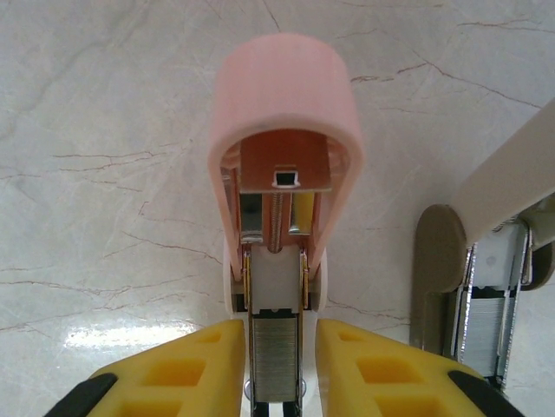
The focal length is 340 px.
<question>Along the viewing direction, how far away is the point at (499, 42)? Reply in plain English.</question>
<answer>In this image, the depth of the point at (499, 42) is roughly 0.108 metres.</answer>
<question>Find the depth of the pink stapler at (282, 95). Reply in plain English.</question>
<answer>Judging by eye, the pink stapler at (282, 95) is 0.042 metres from the camera.</answer>
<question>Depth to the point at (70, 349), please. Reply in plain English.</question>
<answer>The point at (70, 349) has a depth from the camera of 0.114 metres.</answer>
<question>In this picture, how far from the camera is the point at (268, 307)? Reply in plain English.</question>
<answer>The camera sees the point at (268, 307) at a depth of 0.094 metres.</answer>
